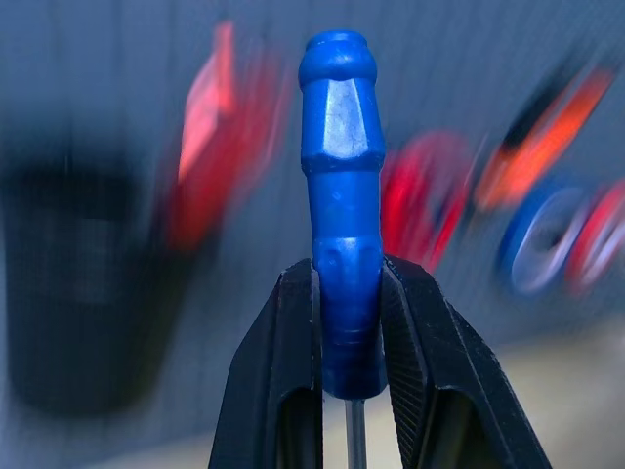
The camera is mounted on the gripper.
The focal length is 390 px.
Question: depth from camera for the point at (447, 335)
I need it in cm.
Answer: 7 centimeters from the camera.

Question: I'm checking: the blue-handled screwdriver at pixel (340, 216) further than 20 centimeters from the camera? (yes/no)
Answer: No.

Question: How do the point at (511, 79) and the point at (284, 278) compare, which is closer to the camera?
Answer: It's the point at (284, 278).

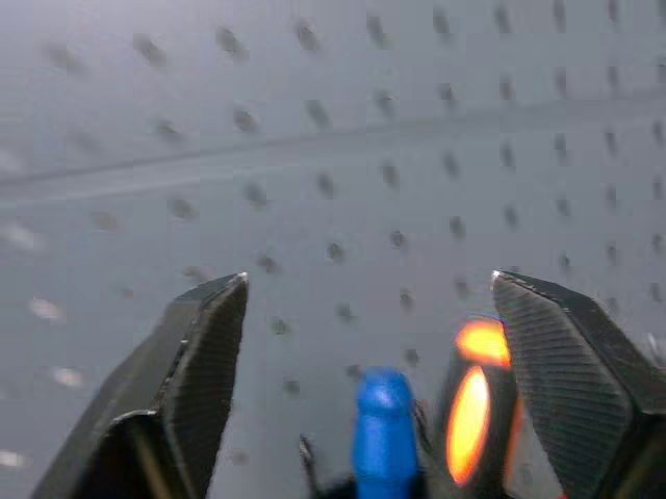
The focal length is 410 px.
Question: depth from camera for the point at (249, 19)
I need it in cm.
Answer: 15 centimeters from the camera.

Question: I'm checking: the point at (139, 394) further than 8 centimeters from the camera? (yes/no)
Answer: No.

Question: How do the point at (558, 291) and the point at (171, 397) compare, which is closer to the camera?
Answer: It's the point at (171, 397).

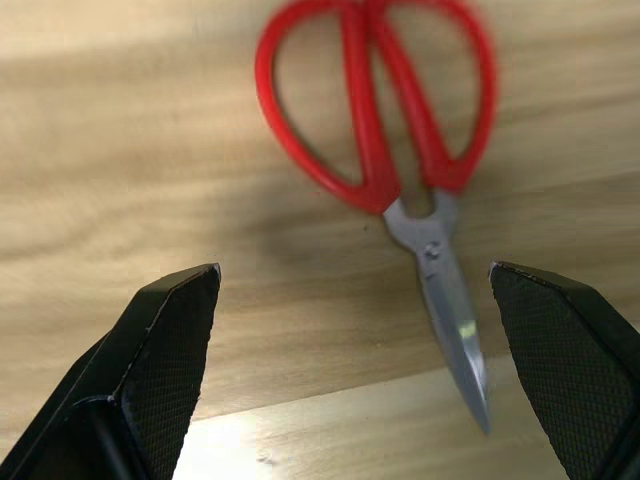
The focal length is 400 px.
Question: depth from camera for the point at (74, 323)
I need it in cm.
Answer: 13 centimeters from the camera.

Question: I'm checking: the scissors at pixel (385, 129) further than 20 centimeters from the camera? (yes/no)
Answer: No.

